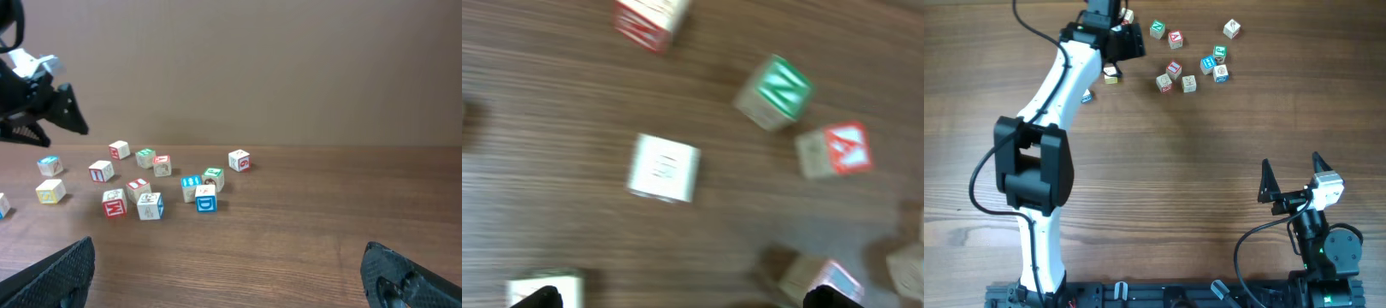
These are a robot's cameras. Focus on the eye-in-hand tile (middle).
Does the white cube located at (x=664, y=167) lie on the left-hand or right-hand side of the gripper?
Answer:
Left.
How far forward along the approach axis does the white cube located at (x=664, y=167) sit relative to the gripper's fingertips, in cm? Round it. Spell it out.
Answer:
Ten centimetres.
